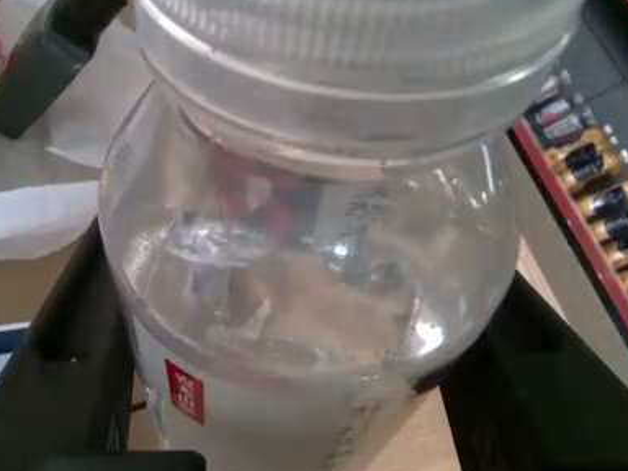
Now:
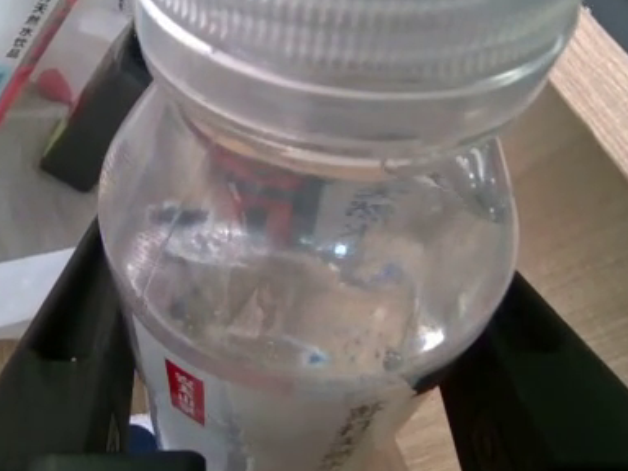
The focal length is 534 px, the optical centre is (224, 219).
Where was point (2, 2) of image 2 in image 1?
out of view
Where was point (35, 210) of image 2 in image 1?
out of view
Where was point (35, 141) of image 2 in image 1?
out of view
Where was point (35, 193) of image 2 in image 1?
out of view
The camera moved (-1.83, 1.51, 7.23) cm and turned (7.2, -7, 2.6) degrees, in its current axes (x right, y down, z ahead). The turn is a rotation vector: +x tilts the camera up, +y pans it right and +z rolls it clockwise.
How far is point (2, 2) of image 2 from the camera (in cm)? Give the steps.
In image 1: out of view, so can't triangulate
Estimated depth ≈ 20.4 cm
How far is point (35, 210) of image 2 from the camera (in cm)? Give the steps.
In image 1: out of view, so can't triangulate
Estimated depth ≈ 30.7 cm
